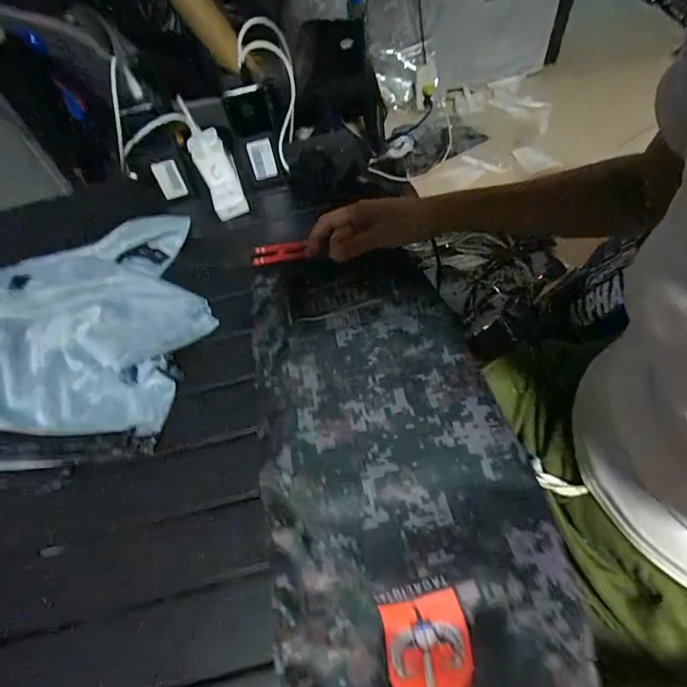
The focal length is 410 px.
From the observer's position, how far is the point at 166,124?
498mm

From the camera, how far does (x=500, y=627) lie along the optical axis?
256 mm

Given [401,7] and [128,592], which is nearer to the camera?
[128,592]

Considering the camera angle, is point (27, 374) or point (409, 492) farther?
point (27, 374)

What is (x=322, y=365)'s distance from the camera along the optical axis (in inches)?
15.66

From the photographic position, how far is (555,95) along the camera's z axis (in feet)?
4.486

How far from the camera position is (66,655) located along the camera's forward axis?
30.6 cm

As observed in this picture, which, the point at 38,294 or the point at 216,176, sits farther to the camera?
the point at 216,176

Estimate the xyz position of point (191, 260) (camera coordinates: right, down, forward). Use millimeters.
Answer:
(-192, -104, 520)

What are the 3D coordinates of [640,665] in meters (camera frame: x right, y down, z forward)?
(0.242, 0.262, 0.336)

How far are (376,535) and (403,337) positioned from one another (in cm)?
18.3

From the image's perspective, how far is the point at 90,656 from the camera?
0.304 m

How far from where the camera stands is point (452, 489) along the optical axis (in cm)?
32.8

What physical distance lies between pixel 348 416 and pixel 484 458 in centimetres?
11.8

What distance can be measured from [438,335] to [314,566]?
23.1 centimetres

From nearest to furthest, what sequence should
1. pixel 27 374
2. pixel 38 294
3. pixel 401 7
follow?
pixel 27 374
pixel 38 294
pixel 401 7

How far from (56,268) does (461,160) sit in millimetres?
1112

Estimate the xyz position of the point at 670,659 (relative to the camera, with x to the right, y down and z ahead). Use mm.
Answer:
(262, 253, 330)

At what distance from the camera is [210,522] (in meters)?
0.348

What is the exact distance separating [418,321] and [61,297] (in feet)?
1.319

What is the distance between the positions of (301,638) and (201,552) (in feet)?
0.345

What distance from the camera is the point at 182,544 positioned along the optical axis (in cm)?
34.3

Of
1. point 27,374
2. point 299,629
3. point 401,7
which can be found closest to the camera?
point 299,629
